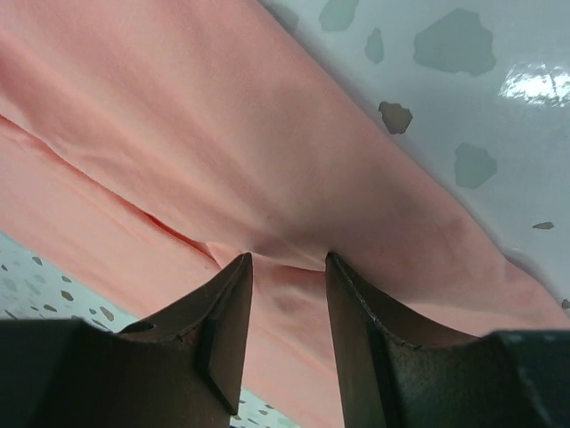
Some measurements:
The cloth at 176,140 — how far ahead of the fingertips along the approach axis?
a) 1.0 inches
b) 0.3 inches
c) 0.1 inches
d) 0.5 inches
a
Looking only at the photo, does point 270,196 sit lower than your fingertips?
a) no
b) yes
a
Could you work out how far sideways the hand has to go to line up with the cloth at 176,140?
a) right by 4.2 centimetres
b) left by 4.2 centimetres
b
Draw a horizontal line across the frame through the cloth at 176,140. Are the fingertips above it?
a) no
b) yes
a
